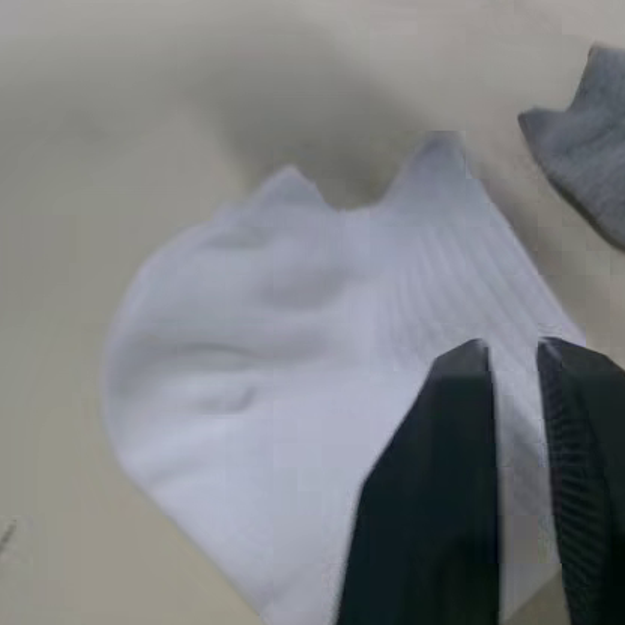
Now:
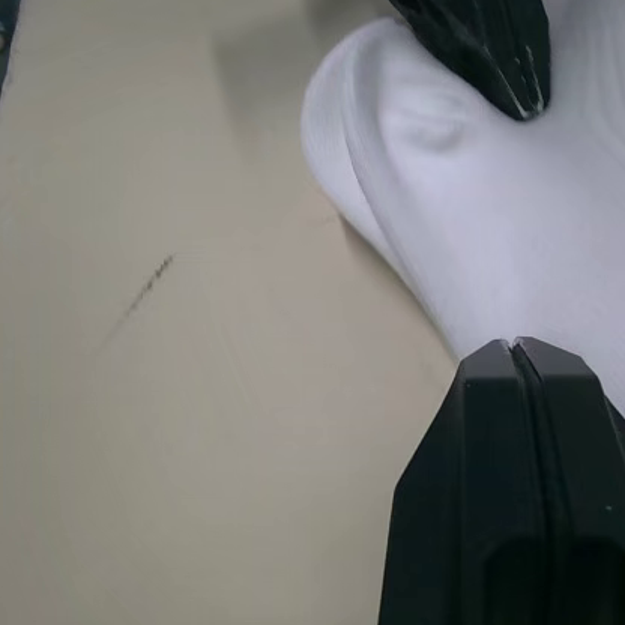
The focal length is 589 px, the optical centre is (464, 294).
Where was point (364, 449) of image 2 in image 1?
out of view
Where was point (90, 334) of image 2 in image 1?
out of view
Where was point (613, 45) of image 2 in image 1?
[388, 256]
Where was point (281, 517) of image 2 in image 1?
out of view
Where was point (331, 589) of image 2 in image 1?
out of view
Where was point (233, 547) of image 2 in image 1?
out of view
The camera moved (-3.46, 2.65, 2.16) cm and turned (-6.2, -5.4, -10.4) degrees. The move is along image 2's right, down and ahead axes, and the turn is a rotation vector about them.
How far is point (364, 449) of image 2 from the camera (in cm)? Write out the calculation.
In image 1: out of view, so can't triangulate
Depth ≈ 10.3 cm
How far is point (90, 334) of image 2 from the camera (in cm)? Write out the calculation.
In image 1: out of view, so can't triangulate
Depth ≈ 11.9 cm
